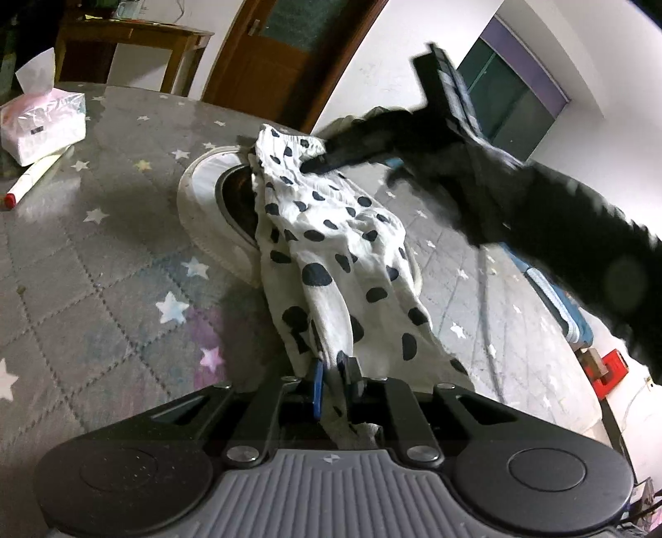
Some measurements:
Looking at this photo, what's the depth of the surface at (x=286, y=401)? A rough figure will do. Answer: 9 cm
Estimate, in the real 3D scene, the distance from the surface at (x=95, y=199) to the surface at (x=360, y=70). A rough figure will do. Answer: 225 cm
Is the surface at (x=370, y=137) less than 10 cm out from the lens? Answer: Nope
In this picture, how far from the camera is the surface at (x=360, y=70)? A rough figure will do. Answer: 181 cm
